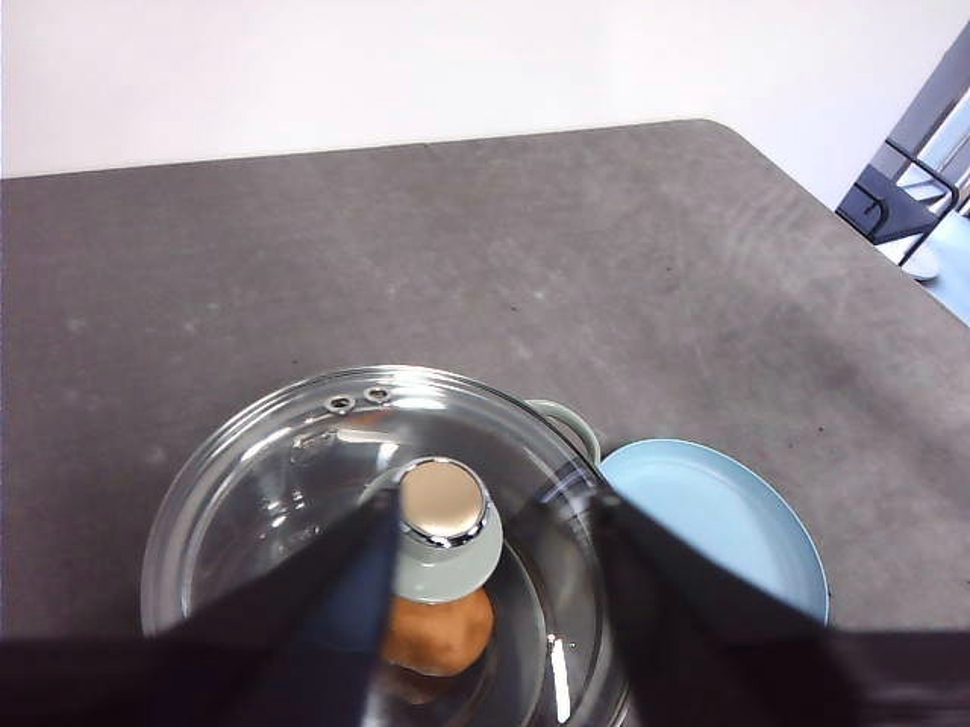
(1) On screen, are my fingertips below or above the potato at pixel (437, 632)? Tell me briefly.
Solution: In the shot, the fingertips are above the potato at pixel (437, 632).
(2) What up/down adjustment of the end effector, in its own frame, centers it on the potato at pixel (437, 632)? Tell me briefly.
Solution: Go 17.6 centimetres down.
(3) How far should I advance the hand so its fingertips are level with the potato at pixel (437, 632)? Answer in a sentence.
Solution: In the pointing direction, the distance still to close between the jaws and the potato at pixel (437, 632) is 16.3 centimetres.
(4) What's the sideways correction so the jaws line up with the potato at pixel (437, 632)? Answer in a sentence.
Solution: Relative to the jaws, the side-to-side position of the potato at pixel (437, 632) is 3.0 centimetres to the left.
